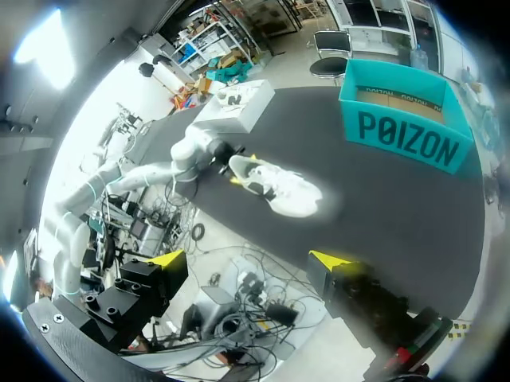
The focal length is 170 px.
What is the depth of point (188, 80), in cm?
408.3
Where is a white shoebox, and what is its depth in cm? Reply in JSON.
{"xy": [234, 118], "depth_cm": 64.2}
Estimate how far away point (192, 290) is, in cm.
144.4
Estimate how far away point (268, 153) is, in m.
0.590
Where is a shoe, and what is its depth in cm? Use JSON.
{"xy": [292, 196], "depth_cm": 39.4}
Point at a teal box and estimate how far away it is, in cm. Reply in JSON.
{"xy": [370, 73], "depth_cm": 36.7}
